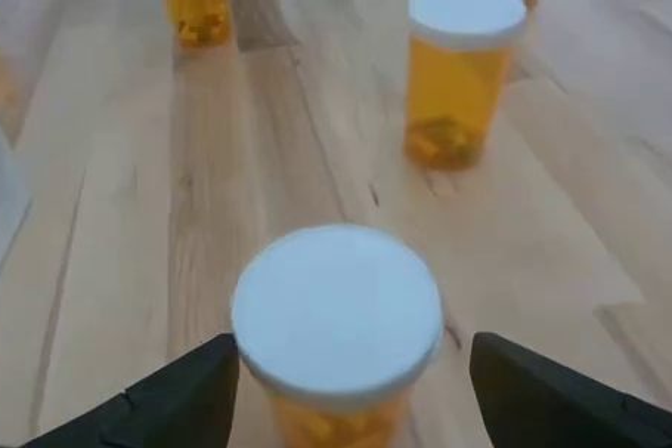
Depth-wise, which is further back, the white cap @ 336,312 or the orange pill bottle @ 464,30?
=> orange pill bottle
